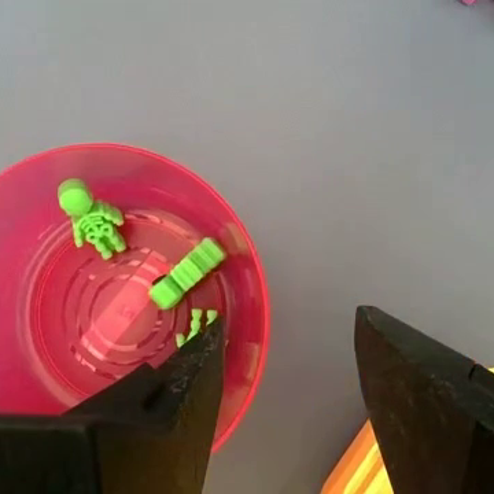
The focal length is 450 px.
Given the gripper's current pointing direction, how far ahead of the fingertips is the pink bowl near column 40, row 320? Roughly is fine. 7 centimetres
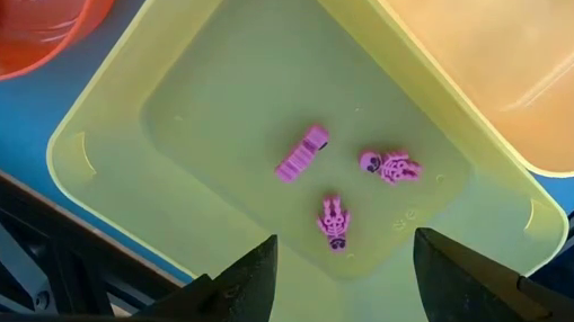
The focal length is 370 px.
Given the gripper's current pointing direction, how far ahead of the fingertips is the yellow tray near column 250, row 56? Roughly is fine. 10 centimetres
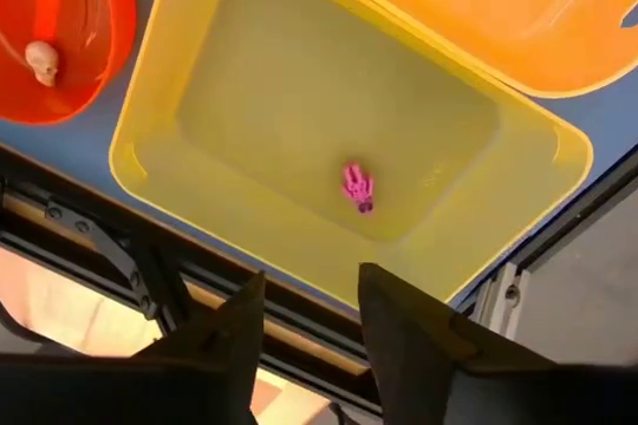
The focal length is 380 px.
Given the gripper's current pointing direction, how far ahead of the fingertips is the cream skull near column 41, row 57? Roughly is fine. 14 centimetres
